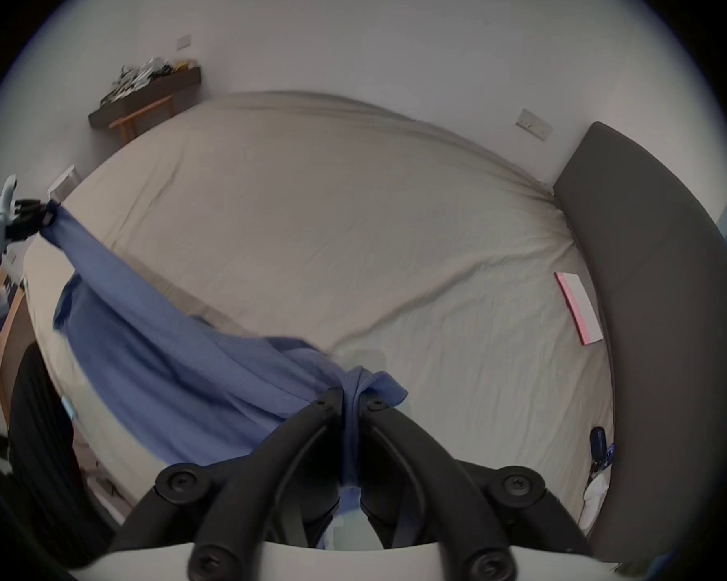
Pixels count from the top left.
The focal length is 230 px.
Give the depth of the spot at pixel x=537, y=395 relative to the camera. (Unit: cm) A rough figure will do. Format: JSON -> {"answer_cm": 30}
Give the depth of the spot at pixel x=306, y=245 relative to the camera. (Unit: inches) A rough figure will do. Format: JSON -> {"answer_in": 15}
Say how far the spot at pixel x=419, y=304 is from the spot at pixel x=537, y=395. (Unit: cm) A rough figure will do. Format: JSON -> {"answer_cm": 28}
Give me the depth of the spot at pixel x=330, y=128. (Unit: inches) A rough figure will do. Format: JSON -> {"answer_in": 26}
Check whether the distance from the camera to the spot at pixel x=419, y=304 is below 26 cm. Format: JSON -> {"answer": false}
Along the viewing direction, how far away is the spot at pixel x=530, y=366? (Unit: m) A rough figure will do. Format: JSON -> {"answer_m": 0.33}
